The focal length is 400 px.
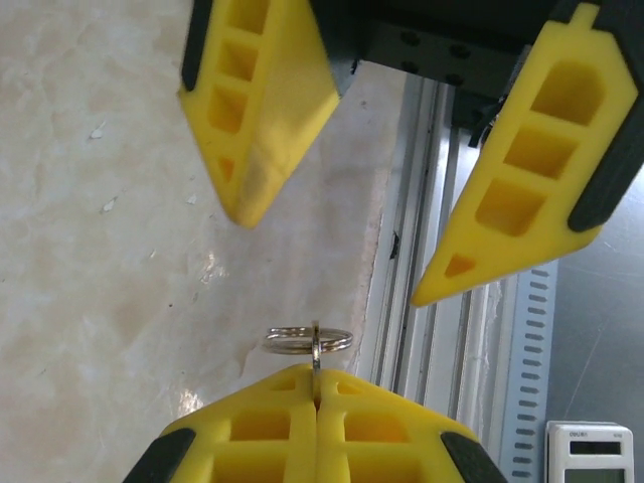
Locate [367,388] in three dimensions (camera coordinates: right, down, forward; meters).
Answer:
(0.011, 0.029, 0.080)

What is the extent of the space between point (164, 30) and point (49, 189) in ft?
0.462

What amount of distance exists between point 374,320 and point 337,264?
51mm

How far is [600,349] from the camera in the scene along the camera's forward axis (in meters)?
0.340

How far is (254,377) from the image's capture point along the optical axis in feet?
0.904

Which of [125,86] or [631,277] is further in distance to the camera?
[631,277]

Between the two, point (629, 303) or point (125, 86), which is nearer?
point (125, 86)

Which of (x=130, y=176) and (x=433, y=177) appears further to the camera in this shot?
(x=433, y=177)

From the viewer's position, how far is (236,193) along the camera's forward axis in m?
0.101

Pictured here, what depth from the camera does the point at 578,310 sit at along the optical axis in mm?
341

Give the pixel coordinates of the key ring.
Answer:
[314, 343]

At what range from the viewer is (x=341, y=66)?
5.21 inches

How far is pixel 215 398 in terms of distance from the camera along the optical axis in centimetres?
26.8

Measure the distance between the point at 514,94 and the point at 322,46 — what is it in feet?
0.196

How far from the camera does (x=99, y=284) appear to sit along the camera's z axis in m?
0.260

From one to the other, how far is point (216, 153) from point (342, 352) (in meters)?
0.221

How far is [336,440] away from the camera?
0.062 metres

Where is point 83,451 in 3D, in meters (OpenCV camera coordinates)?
(-0.147, 0.130, 0.247)
